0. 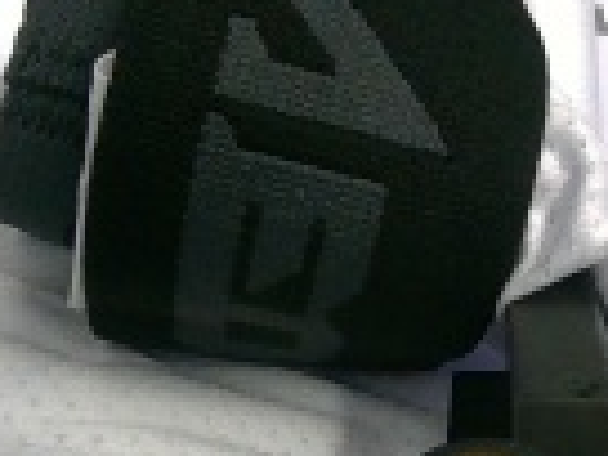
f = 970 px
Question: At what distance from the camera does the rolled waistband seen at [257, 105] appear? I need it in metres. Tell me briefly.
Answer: Looks like 0.099 metres.

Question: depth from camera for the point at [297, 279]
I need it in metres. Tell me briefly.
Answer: Roughly 0.104 metres from the viewpoint.

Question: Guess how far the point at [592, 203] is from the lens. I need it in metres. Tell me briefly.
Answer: I'd say 0.100 metres.

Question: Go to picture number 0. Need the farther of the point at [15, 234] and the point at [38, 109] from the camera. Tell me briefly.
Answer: The point at [15, 234] is more distant.

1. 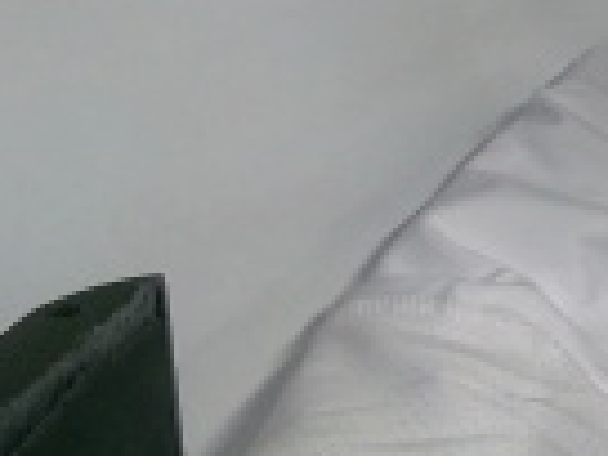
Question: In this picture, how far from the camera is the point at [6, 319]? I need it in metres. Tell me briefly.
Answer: Its depth is about 0.179 metres.

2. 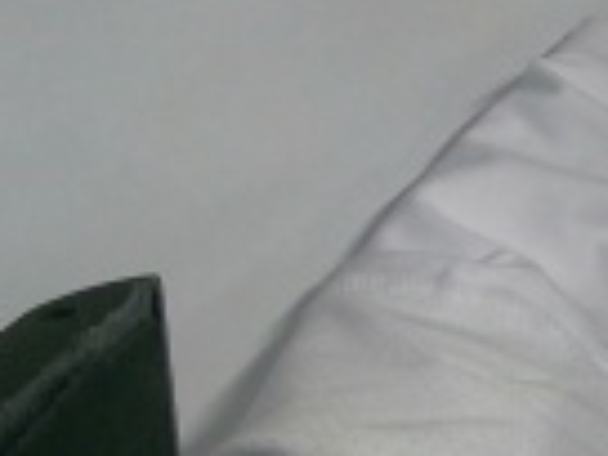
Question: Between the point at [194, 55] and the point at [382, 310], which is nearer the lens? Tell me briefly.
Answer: That would be the point at [382, 310].

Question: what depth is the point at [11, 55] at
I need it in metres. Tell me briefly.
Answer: Estimated at 0.213 metres.

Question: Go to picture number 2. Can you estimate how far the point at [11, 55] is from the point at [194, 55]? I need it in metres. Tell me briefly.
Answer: About 0.038 metres.

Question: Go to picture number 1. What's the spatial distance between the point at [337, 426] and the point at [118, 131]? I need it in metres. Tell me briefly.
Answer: Approximately 0.098 metres.

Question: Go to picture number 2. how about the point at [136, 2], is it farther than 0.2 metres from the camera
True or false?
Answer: True

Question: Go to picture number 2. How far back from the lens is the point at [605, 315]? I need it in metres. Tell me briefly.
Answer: Close to 0.205 metres.

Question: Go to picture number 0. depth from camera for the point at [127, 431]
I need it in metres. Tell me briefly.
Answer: Roughly 0.105 metres from the viewpoint.

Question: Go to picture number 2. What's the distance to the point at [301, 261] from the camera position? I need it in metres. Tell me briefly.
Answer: Approximately 0.195 metres.

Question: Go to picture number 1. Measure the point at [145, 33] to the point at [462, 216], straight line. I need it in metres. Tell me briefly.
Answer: About 0.087 metres.

